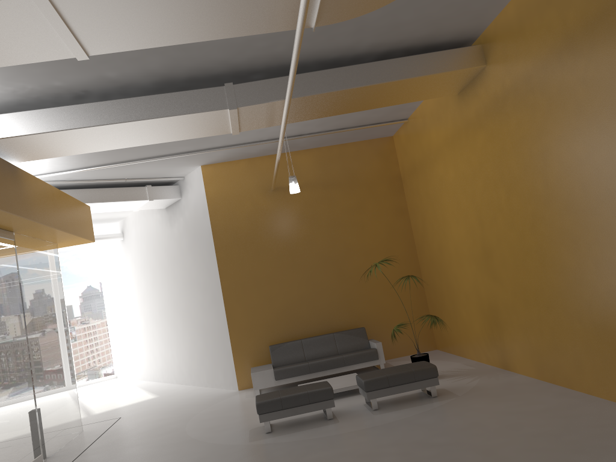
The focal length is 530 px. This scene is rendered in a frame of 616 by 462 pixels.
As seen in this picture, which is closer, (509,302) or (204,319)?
(509,302)

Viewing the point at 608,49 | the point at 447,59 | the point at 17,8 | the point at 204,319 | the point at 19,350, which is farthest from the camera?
the point at 204,319

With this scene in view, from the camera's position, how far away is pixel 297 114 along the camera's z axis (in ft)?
23.7

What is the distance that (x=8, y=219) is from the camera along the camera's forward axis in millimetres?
6884

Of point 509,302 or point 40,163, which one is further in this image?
point 40,163

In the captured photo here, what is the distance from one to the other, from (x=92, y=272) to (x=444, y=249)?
1191 cm

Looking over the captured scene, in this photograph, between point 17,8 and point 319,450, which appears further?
point 319,450

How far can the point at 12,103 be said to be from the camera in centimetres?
635

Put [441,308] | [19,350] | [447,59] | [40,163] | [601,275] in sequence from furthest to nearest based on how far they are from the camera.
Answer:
[441,308]
[40,163]
[19,350]
[447,59]
[601,275]

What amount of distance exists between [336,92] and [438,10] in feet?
4.94

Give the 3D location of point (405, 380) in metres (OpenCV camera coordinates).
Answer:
(1.27, 1.95, 6.95)

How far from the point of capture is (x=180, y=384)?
1260cm

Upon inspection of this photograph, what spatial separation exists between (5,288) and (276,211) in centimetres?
510

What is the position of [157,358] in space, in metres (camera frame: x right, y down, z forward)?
(-3.85, 3.28, 13.67)

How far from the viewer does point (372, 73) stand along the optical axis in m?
6.70

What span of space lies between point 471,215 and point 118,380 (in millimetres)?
12282

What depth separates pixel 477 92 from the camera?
724cm

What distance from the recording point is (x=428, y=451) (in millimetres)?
5046

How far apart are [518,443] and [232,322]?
6.55 metres

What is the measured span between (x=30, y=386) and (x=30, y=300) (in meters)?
1.26

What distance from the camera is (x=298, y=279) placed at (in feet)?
35.0

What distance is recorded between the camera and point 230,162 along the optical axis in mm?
10819

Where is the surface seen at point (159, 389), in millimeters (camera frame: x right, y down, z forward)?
(-3466, 3705, 12468)
